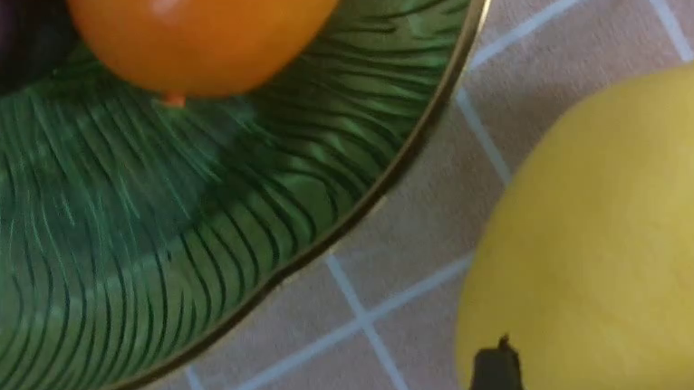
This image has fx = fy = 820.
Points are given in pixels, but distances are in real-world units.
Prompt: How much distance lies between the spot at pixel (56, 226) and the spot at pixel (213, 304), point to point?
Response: about 6.0 centimetres

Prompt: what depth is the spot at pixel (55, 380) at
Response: about 19.5 centimetres

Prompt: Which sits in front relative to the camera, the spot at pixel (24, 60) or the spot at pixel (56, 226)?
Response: the spot at pixel (24, 60)

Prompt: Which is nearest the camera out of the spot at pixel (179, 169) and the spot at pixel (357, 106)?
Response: the spot at pixel (357, 106)

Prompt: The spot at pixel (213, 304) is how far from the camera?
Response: about 19.0 centimetres

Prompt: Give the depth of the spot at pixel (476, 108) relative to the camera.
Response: about 20.1 centimetres

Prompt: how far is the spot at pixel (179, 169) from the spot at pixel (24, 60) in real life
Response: about 4.4 centimetres

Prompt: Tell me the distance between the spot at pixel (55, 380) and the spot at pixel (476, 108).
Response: about 11.7 centimetres

